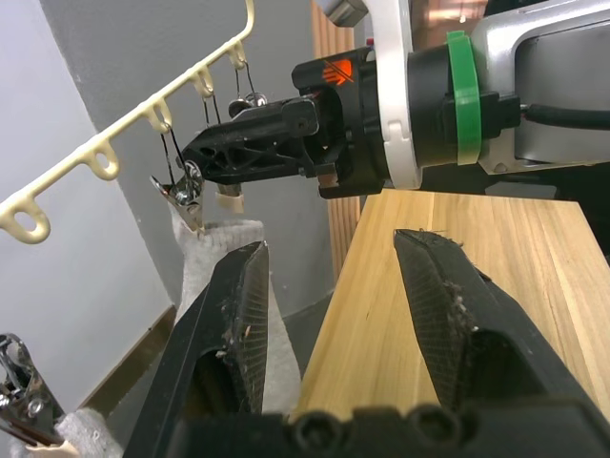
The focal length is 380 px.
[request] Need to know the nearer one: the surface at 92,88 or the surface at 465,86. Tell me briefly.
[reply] It looks like the surface at 465,86 is nearer.
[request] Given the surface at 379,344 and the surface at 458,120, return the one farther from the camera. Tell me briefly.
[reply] The surface at 379,344 is deeper.
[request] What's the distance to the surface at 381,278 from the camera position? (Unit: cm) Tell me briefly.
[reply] Looks like 41.3cm.
